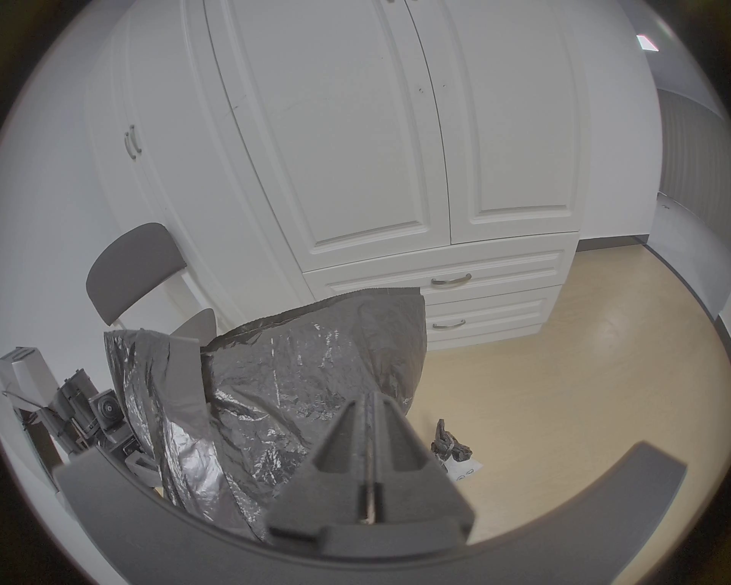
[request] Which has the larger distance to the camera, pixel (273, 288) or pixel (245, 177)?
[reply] pixel (273, 288)
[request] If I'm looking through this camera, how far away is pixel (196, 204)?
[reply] 0.414 m
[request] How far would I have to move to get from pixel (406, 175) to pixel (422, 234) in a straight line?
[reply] 0.137 m
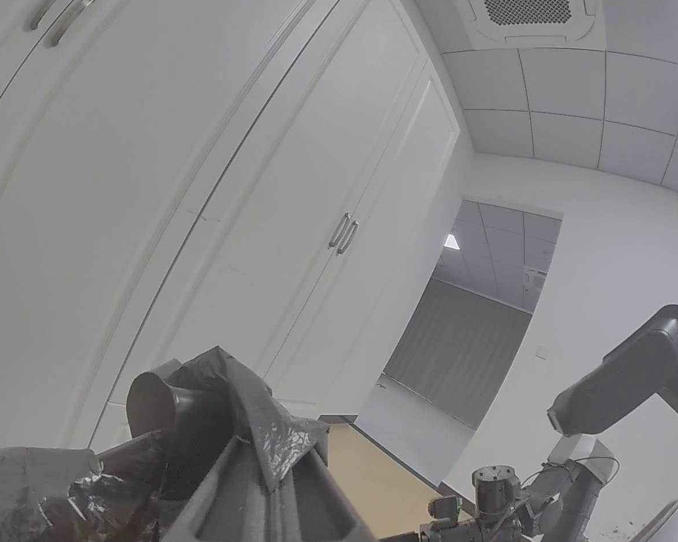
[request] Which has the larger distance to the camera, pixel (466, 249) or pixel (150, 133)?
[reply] pixel (466, 249)
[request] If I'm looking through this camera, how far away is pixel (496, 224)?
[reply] 3.868 m
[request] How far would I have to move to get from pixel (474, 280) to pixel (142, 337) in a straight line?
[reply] 6.253 m
